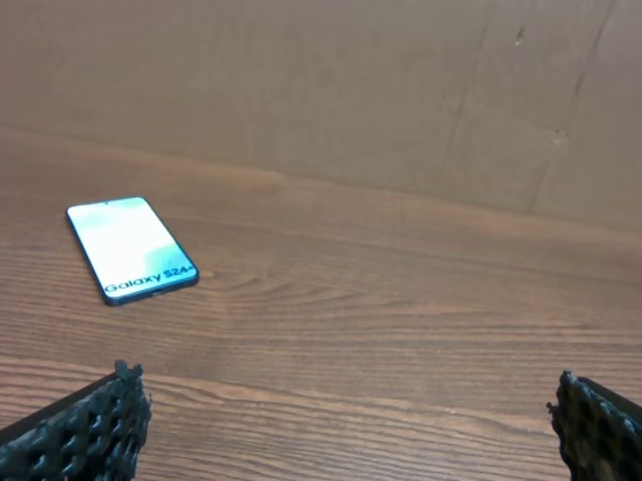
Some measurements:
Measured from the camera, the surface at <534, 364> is 35 centimetres away.
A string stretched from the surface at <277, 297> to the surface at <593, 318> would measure 32 centimetres.
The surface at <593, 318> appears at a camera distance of 42 centimetres.
